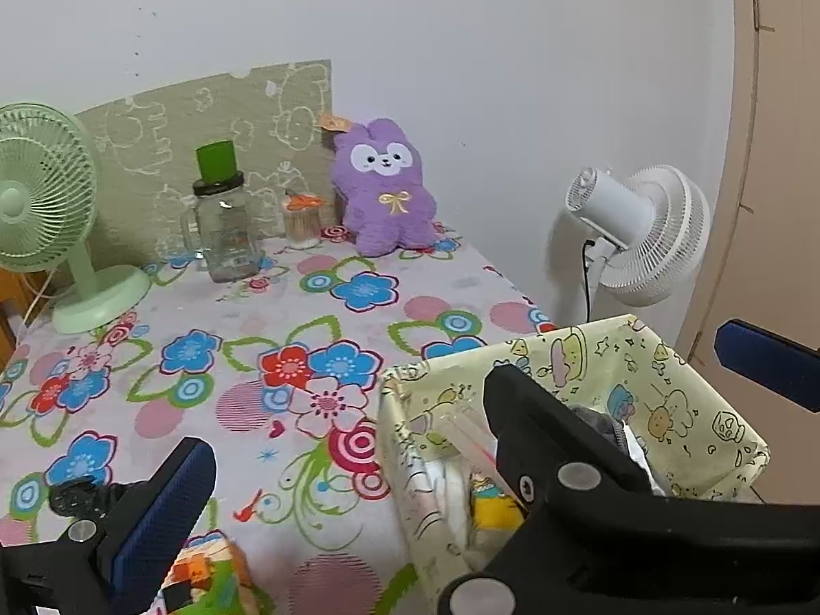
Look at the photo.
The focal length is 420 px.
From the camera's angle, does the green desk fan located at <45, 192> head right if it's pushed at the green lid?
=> yes
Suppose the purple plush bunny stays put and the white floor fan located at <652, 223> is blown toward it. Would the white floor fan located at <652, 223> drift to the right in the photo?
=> no
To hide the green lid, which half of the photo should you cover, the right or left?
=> left
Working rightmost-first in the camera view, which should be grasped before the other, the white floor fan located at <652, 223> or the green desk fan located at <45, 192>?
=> the white floor fan
